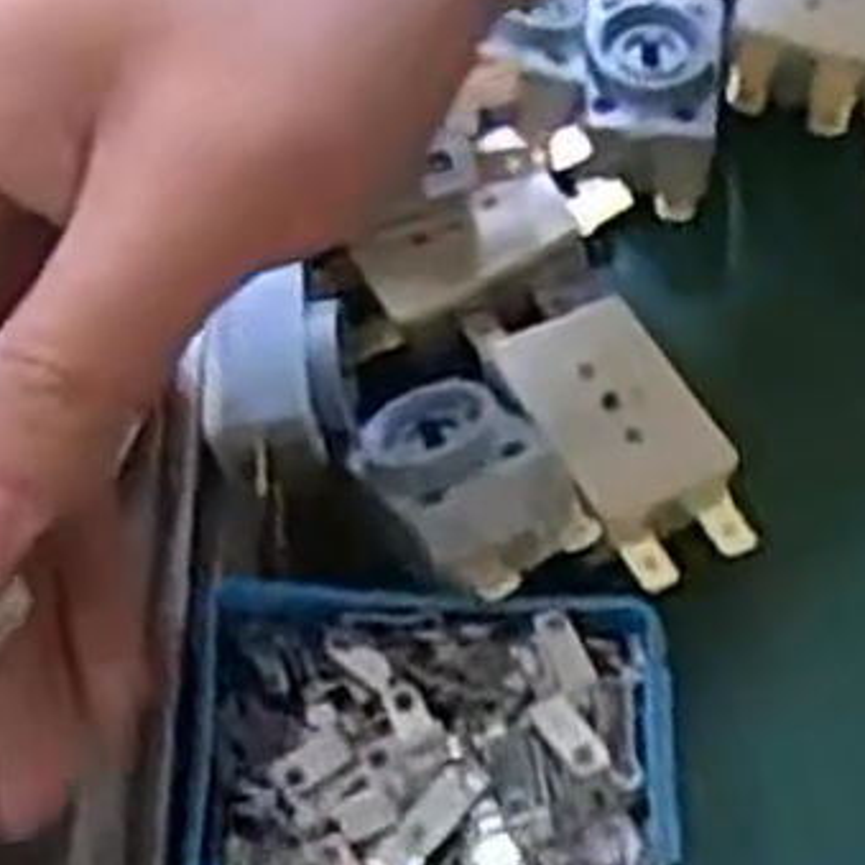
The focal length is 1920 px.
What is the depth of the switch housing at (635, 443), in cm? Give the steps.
Edge pixels: (563, 312), (735, 558)
True span ~ 5.0 cm
Span in pixels = sqrt((735 - 563)**2 + (558 - 312)**2) = 300 px
Distance from the camera = focal length * true span / span in pixels = 1920 * 5.0 / 300 = 32.0 cm
